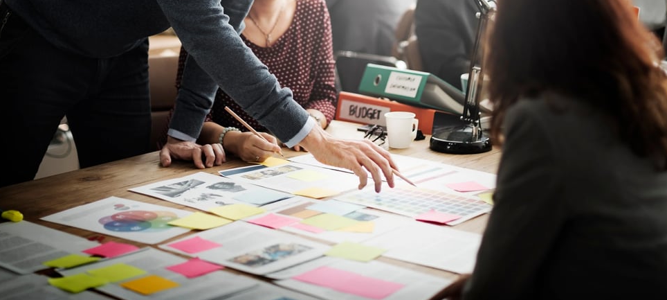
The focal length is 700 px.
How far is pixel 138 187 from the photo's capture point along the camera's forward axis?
1498mm

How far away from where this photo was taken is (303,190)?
1.48 meters

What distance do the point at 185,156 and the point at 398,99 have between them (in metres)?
0.74

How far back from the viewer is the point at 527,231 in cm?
80

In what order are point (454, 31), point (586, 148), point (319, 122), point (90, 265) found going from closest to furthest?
point (586, 148)
point (90, 265)
point (319, 122)
point (454, 31)

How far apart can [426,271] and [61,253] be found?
576 millimetres

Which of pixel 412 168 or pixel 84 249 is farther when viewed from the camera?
pixel 412 168

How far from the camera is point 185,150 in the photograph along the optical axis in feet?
5.63

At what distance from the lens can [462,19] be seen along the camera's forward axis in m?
3.28

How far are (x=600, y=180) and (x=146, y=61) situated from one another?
1464 mm

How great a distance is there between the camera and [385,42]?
4.11 m

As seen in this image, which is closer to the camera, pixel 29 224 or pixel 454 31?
pixel 29 224

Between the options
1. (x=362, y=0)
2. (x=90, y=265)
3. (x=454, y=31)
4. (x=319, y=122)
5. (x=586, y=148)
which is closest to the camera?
(x=586, y=148)

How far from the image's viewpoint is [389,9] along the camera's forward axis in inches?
160

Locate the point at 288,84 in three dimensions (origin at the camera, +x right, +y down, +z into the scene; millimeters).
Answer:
(-145, -211, 2262)

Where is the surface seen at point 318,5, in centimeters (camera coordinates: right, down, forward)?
(-5, -47, 230)

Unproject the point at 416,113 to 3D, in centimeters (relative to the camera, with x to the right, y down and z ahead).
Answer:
(25, -11, 210)

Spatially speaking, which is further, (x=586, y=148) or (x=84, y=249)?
(x=84, y=249)

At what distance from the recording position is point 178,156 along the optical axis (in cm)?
173

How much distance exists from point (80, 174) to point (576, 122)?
116cm

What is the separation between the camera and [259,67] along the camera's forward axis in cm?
144

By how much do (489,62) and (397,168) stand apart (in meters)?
0.61

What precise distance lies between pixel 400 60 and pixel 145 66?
2.21 m
